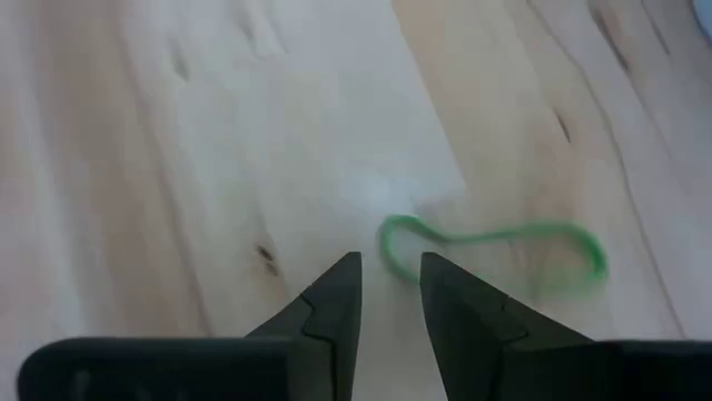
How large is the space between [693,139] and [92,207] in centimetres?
22.1

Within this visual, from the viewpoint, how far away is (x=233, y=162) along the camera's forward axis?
12.5 centimetres

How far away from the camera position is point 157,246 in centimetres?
11.8

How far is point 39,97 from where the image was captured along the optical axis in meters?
0.12

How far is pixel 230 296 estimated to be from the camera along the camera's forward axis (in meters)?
0.12

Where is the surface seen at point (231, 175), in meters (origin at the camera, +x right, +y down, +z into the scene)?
(-0.044, -0.010, 0.124)

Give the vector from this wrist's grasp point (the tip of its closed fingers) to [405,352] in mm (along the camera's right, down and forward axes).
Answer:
(5, 30, 9)

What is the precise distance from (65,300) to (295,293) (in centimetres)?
7.3

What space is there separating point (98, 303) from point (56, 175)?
4.6 centimetres

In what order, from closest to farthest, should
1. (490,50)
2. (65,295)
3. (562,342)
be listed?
(562,342) < (65,295) < (490,50)

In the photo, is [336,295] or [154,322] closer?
[336,295]

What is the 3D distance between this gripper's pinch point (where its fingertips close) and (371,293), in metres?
0.02

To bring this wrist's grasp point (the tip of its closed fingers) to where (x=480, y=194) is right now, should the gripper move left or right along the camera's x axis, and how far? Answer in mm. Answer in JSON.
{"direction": "right", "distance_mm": 33}

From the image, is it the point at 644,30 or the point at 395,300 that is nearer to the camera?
the point at 395,300

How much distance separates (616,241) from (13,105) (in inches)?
8.56

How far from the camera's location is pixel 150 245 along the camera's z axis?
0.12 metres

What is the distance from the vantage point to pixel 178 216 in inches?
4.74

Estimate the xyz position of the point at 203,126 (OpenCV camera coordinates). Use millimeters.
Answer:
(-55, -27, 126)

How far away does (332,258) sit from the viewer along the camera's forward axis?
0.12 m

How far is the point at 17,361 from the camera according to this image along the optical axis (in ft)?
0.36

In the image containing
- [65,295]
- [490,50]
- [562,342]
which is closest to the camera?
[562,342]

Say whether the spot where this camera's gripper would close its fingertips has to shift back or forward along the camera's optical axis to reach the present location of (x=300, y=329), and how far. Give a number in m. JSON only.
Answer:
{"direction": "back", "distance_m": 0.048}

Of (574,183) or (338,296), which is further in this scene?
(574,183)

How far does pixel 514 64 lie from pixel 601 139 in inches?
1.72

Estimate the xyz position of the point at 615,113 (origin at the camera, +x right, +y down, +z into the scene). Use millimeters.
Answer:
(100, -35, 139)

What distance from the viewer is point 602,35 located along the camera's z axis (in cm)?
14.4

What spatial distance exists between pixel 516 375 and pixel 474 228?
0.08 metres
